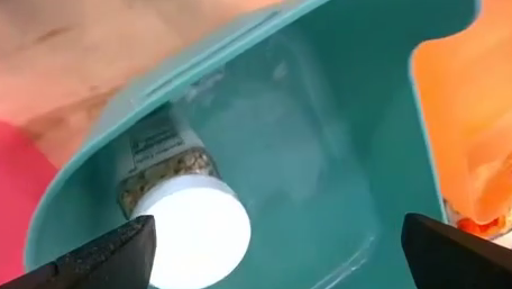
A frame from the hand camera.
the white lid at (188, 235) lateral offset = 3 centimetres to the left
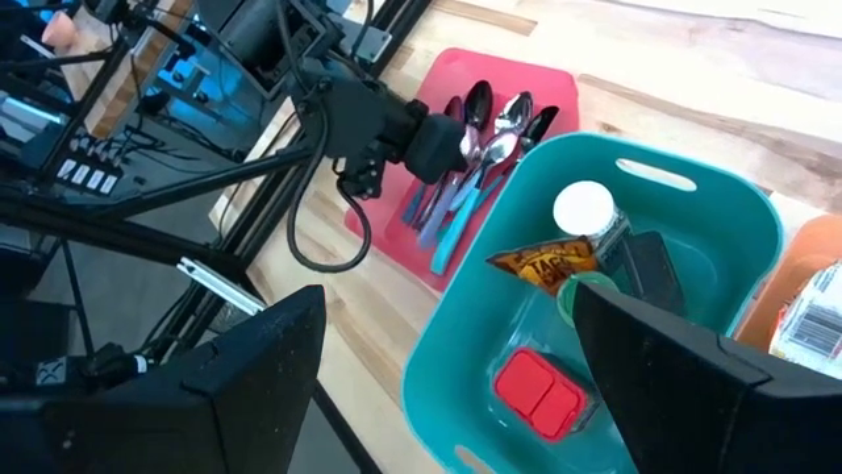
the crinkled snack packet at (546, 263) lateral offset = 10 centimetres to the right
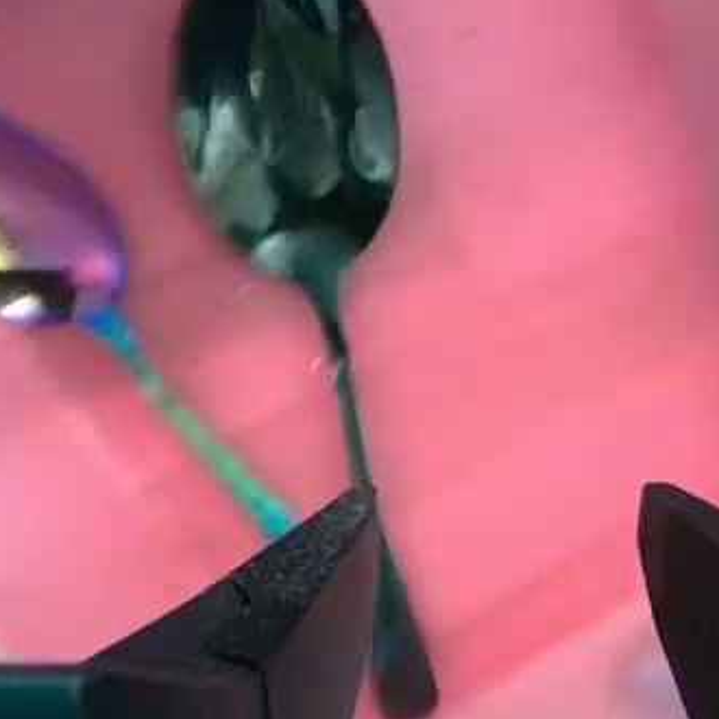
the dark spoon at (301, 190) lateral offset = 4 centimetres to the left
